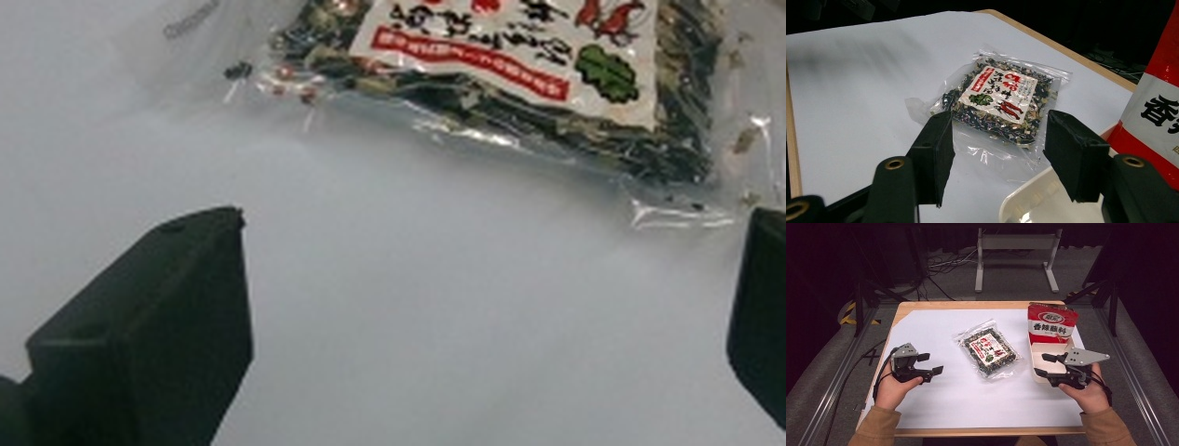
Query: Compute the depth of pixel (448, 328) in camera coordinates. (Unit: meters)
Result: About 0.209 m
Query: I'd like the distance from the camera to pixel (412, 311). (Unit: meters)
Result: About 0.212 m
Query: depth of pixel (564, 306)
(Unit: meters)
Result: About 0.219 m
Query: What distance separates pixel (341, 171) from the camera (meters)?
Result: About 0.247 m
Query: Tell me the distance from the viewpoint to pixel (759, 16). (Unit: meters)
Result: About 0.321 m
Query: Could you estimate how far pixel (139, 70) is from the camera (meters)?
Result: About 0.267 m
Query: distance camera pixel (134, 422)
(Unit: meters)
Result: About 0.072 m
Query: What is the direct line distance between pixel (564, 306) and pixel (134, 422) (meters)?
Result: About 0.169 m
